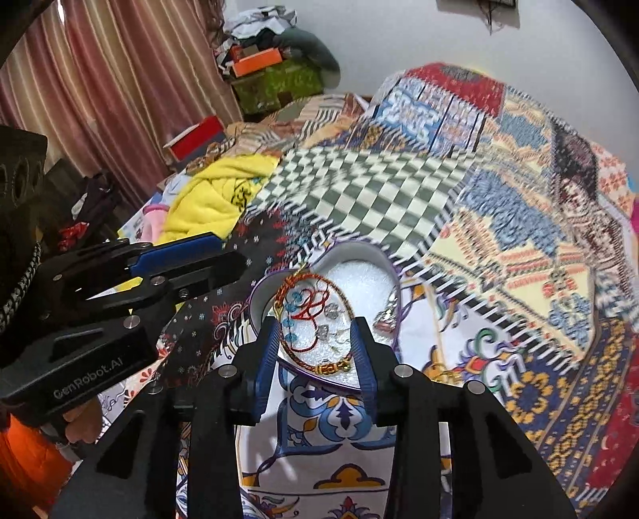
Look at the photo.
| point (228, 294) camera depth | 23.2 cm |
| shallower of point (329, 309) and point (310, 194) | Point (329, 309) |
| measured depth of point (160, 127) | 123.4 cm |
